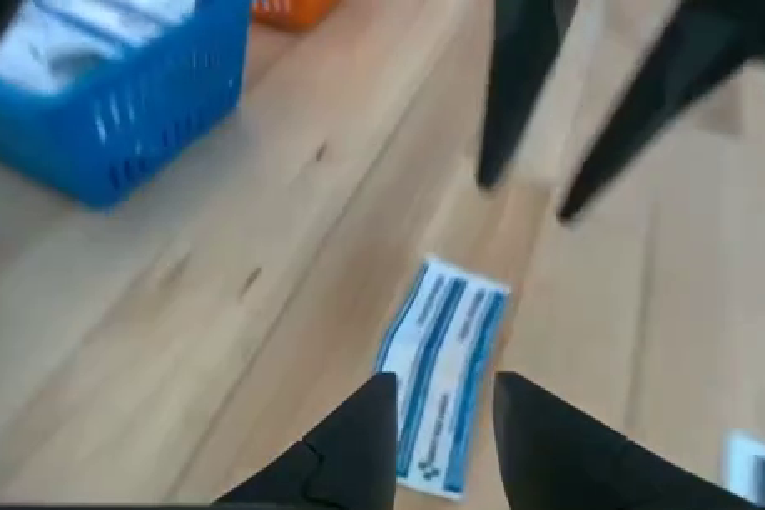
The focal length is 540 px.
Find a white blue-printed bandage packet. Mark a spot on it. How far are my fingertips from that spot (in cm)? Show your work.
Where the fingertips would meet: pixel (449, 401), depth ≈ 11.0 cm
White blue-printed bandage packet: pixel (441, 333), depth ≈ 19.7 cm
Ahead = object depth - fingertip depth = 19.7 - 11.0 = 8.7 cm
Right of the fingertips ≈ 0.5 cm
Down from the fingertips ≈ -0.9 cm
Distance = sqrt(ahead^2 + right^2 + down^2) = sqrt(8.7^2 + 0.5^2 + (-0.9)^2) = 8.8 cm
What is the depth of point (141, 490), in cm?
15.5
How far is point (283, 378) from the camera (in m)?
0.180
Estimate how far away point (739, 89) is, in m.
0.322
